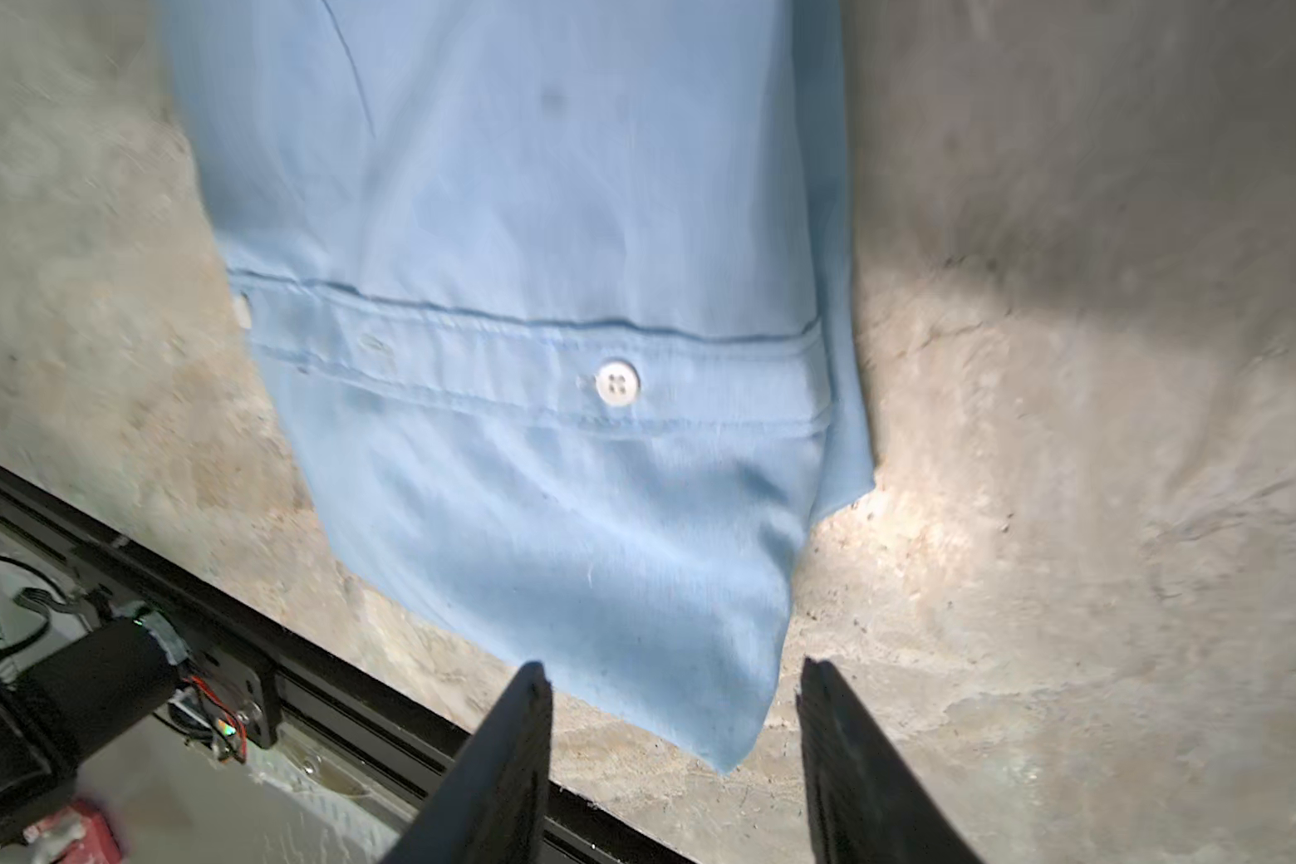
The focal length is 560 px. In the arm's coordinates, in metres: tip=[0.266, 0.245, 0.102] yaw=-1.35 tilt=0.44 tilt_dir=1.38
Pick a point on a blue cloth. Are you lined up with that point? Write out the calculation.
Blue cloth: at (509, 91)
Where the gripper would land: (757, 508)
Gap right in the image: about -0.060 m
Gap up in the image: about 0.097 m
Image right, in the arm's axes = (cos(yaw), sin(yaw)) = (cos(-1.35), sin(-1.35)) = (0.219, -0.976)
Image up, in the arm's axes = (-sin(yaw), cos(yaw)) = (0.976, 0.219)
Move = gap right * image right + gap up * image up = -0.060 * (0.219, -0.976) + 0.097 * (0.976, 0.219) = (0.082, 0.080) m
Target = tip + move = (0.266, 0.245) + (0.082, 0.080) = (0.348, 0.325) m
Distance to move = sqrt(0.082^2 + 0.080^2) = 0.115 m
Lined up (within 0.02 m)? 0.115 >= 0.02, so no
